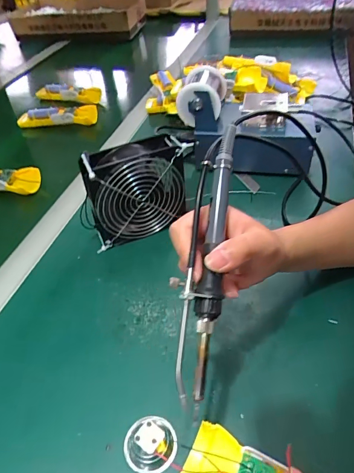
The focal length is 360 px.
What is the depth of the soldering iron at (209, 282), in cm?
26.3
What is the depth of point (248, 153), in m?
0.516
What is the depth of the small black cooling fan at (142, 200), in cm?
47.2
